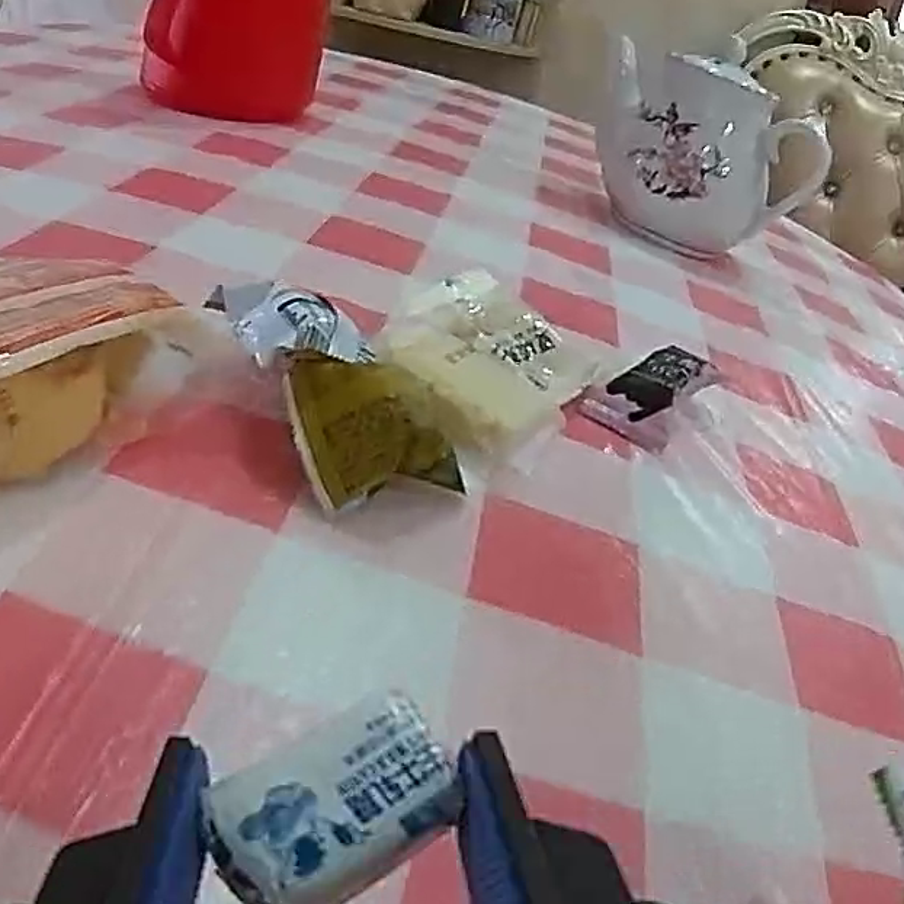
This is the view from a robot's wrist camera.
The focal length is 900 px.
- If a spotlight sweeping sideways lit the orange-striped cake pack seen at (x=7, y=381) first and then the pale wafer pack seen at (x=487, y=366), which way was it moving, left or right?
1. right
2. left
- 1
- After rotating the image 360 degrees, does the orange-striped cake pack seen at (x=7, y=381) appear to the left of the pale wafer pack seen at (x=487, y=366)?
1. no
2. yes
- 2
- Scanning the photo bottom row first and moving up, which gets encountered later, the green-and-silver packet seen at (x=364, y=432) or the small white-and-blue candy packet seen at (x=330, y=832)?
1. the small white-and-blue candy packet
2. the green-and-silver packet
- 2
- Suppose the white flowered teapot and a cup placed at the exact middle of the image trade positions. Which way does the cup travel, right or left?
1. right
2. left
- 1
- If you rotated this photo by 180 degrees, would the green-and-silver packet seen at (x=364, y=432) be the lower of the two, compared with the white flowered teapot?
1. no
2. yes
- 1
- Compared with the spot now at the image centre, does the white flowered teapot slip out of the picture later or earlier when the camera turns right?
1. later
2. earlier
- 1
